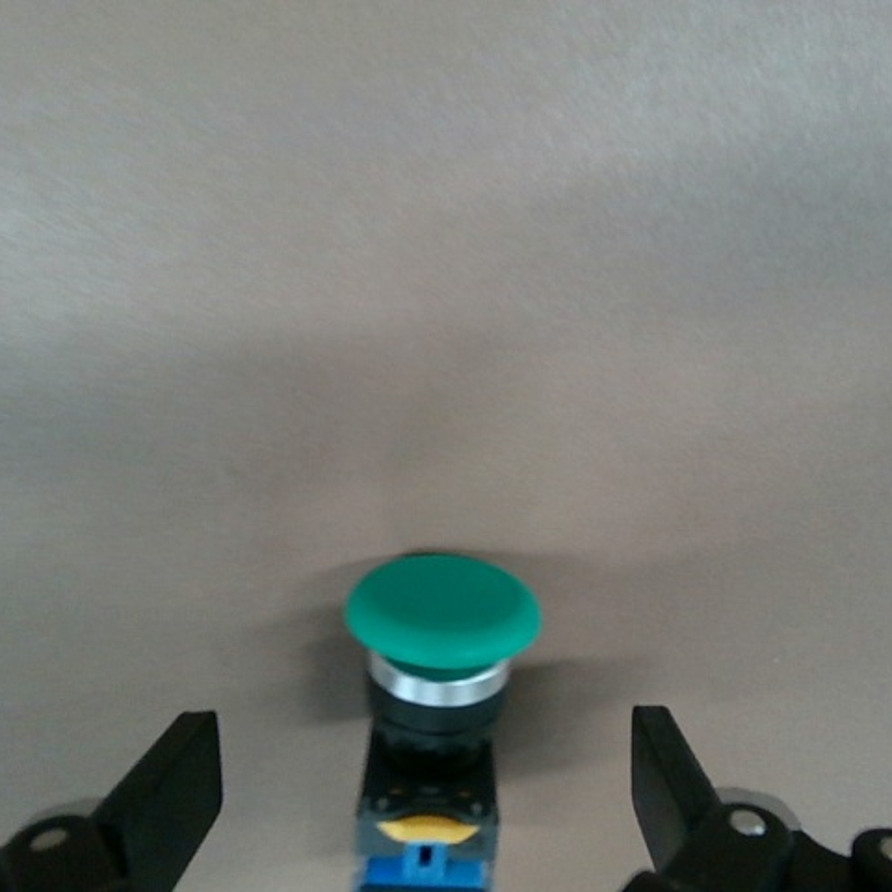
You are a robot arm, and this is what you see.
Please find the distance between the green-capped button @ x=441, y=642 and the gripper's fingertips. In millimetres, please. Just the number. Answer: 41
